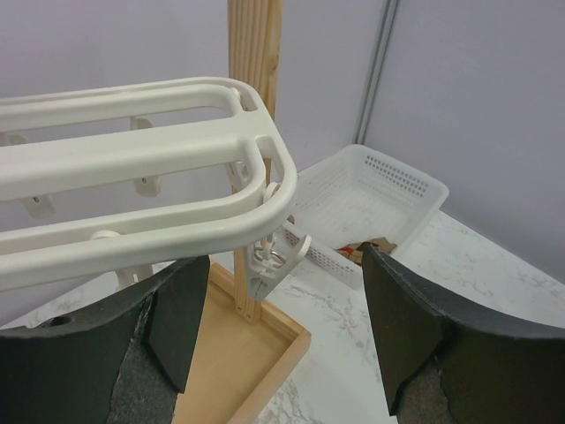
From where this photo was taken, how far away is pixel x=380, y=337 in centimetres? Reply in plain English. Pixel x=380, y=337 is at a depth of 12.3cm.
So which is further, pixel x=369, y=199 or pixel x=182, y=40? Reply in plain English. Between pixel x=369, y=199 and pixel x=182, y=40, the object deeper in the scene is pixel x=369, y=199.
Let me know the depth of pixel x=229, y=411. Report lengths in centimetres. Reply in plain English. The camera is separated from pixel x=229, y=411 by 50.3cm.
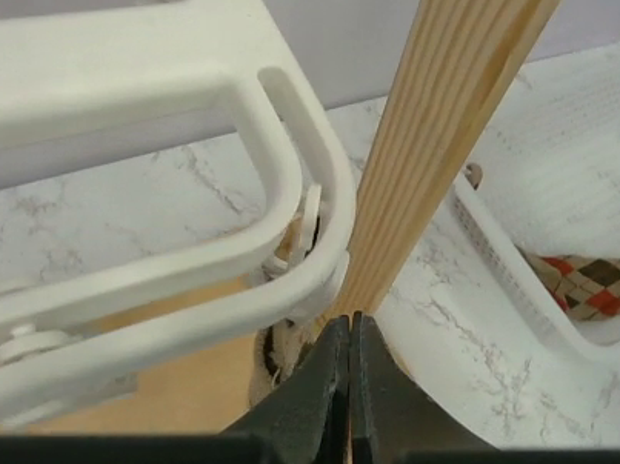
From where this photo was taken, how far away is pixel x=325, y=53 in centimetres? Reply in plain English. Pixel x=325, y=53 is at a depth of 62.9cm.
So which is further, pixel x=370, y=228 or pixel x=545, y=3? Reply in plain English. Between pixel x=370, y=228 and pixel x=545, y=3, the object deeper in the scene is pixel x=370, y=228.
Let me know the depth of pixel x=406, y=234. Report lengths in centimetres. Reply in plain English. The camera is separated from pixel x=406, y=234 by 34.0cm.
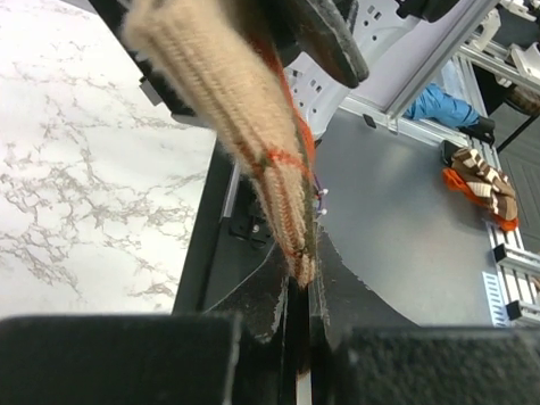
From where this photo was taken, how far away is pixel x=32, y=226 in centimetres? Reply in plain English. Pixel x=32, y=226 is at a depth of 53.0cm.
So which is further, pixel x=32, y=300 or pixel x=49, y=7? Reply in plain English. Between pixel x=32, y=300 and pixel x=49, y=7, the object deeper in the scene is pixel x=49, y=7.
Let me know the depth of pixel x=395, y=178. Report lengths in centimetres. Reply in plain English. The camera is separated from pixel x=395, y=178 by 81.0cm.
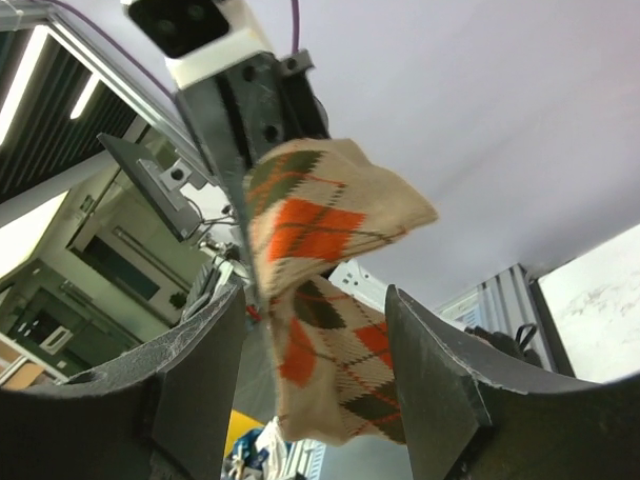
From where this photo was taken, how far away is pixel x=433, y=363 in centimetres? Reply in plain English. Pixel x=433, y=363 is at a depth of 9.0cm.
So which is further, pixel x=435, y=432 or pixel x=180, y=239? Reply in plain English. Between pixel x=435, y=432 and pixel x=180, y=239, the object deeper in the scene is pixel x=180, y=239.
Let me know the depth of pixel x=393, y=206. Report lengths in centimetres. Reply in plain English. The camera is separated from pixel x=393, y=206 by 16.2cm.
